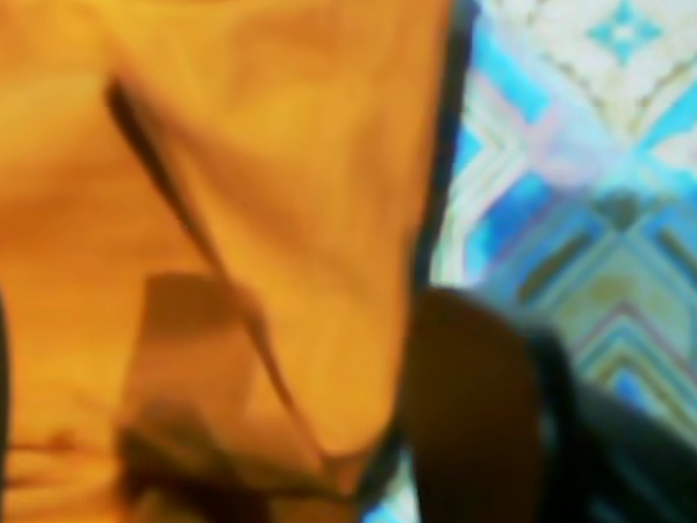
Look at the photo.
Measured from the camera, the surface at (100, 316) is 0.164 m away.
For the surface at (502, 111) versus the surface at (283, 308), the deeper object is the surface at (502, 111).
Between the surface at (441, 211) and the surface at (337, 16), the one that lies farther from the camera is the surface at (441, 211).
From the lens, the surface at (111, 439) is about 0.164 m away.
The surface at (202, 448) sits 0.160 m from the camera.
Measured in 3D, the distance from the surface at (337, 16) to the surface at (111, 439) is 0.080 m.
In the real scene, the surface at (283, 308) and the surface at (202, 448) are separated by 0.028 m, point to point.
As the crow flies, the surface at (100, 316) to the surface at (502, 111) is 0.088 m.
